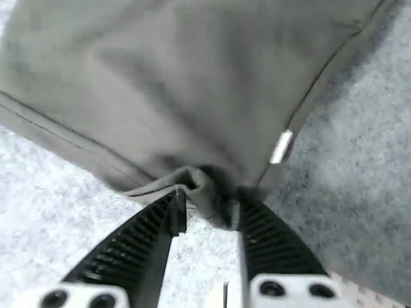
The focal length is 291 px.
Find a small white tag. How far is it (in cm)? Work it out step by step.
Position in the image: (281, 146)
Endpoints: (273, 163), (290, 130)
Size in the image = sqrt((290 - 273)^2 + (163 - 130)^2) = 37 px
Actual size: about 1.9 cm
Distance from the camera = focal length * actual size / size in the image = 291 * 1.9 / 37 = 14.9 cm
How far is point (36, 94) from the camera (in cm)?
16.8
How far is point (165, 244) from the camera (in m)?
0.107
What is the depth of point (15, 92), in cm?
16.9
